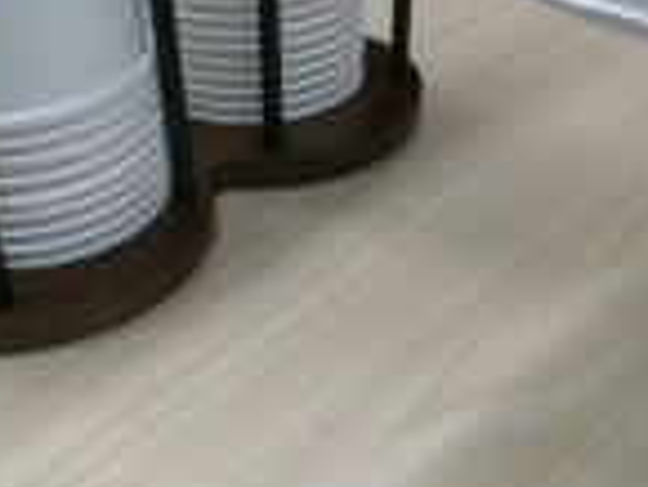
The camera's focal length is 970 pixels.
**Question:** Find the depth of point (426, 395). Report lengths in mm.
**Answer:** 229 mm.

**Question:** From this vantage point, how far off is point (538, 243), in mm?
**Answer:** 279 mm.

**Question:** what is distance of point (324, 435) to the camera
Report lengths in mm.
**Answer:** 219 mm.

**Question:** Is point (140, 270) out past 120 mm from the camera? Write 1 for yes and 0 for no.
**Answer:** 1

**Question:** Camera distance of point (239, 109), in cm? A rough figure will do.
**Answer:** 31 cm.

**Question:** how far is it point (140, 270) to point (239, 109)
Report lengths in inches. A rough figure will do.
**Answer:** 3 in.

